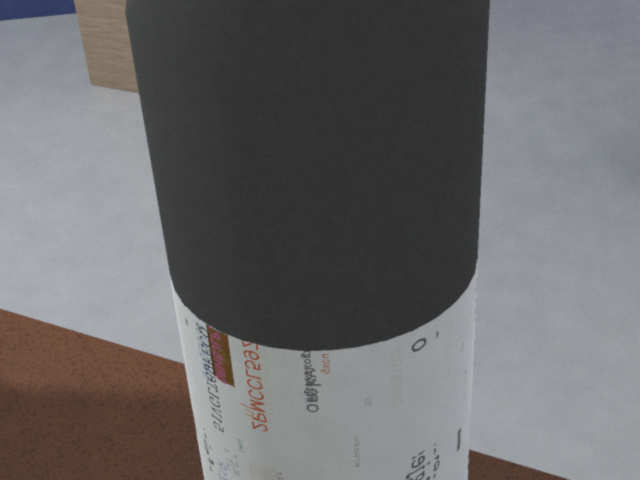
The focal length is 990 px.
nearer of the point at [562, 167] and the point at [486, 278]: the point at [486, 278]
the point at [173, 474] distance from lens: 42.3 cm
range to the point at [231, 421]: 27.5 cm
the point at [236, 431] camera distance: 27.6 cm
the point at [602, 110] camera depth: 200.9 cm
